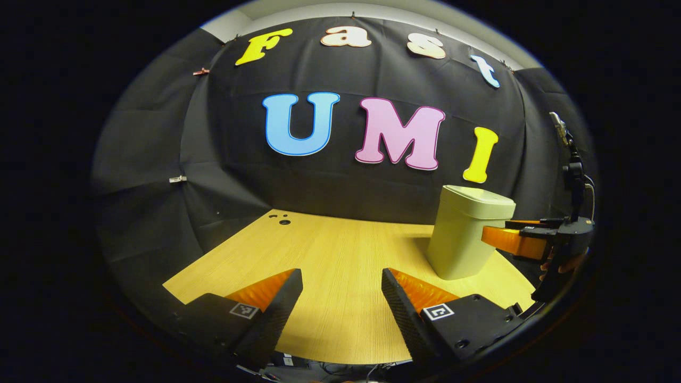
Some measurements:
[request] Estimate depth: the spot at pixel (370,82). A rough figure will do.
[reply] Its depth is about 54 cm.
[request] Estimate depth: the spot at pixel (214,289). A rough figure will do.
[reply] Its depth is about 29 cm.
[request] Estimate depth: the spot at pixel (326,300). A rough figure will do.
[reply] Its depth is about 35 cm.
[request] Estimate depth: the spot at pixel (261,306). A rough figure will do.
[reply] Its depth is about 8 cm.
